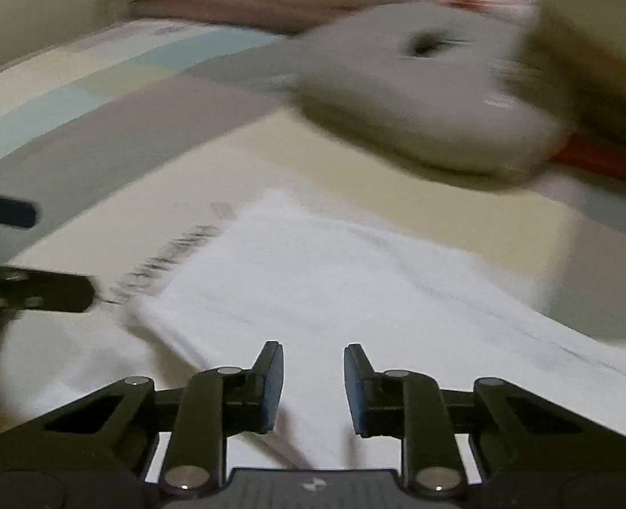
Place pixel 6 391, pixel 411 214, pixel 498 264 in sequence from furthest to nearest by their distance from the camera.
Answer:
pixel 411 214
pixel 498 264
pixel 6 391

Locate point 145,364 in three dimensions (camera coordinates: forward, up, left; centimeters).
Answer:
(22.7, -6.3, 9.7)

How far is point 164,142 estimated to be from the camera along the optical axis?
0.431 m

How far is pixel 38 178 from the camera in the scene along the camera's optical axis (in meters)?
0.388

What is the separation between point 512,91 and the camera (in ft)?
1.262

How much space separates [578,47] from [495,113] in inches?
8.43

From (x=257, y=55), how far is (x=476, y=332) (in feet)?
1.969

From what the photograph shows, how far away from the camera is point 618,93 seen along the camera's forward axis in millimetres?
422

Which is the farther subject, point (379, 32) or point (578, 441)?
point (379, 32)

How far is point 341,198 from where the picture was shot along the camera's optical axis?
1.173ft

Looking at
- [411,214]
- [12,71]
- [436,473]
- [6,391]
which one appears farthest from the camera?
[12,71]

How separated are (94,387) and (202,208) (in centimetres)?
17.7

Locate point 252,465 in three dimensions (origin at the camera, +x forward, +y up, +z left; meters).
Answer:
(0.190, -0.103, 0.030)

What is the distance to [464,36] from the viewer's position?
45.2 cm

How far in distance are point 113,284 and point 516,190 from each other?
0.359 meters

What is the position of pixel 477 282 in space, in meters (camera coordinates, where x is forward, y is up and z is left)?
(0.282, -0.019, -0.114)

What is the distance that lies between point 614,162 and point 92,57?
94.3 cm

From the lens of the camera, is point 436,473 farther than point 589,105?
No

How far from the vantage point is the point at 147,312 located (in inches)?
9.34

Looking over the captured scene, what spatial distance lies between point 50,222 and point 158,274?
13.9cm

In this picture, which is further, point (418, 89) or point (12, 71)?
point (12, 71)

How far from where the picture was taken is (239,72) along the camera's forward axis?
0.598m

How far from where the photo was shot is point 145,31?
0.872m
